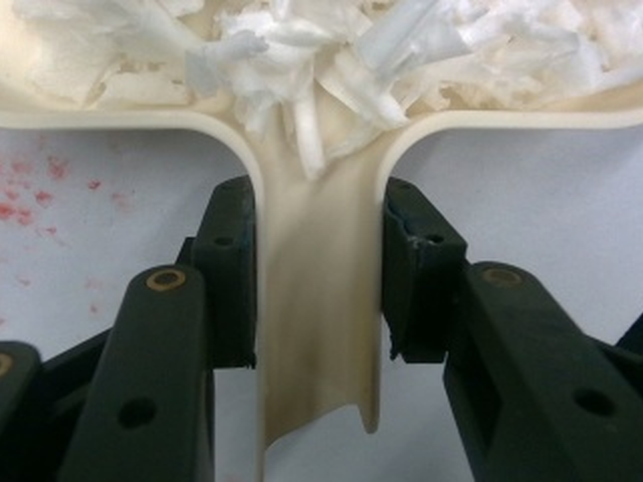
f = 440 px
* **depth order the spot at pixel [67, 143] vs the spot at pixel [453, 302] - farther:** spot at pixel [67, 143]
* **the spot at pixel [443, 65] observed depth (centimeters):** 8.7
* **the spot at pixel [535, 79] camera distance (centimeters):** 9.0
* **estimated depth of the spot at pixel [151, 149] (centimeters):** 10.2
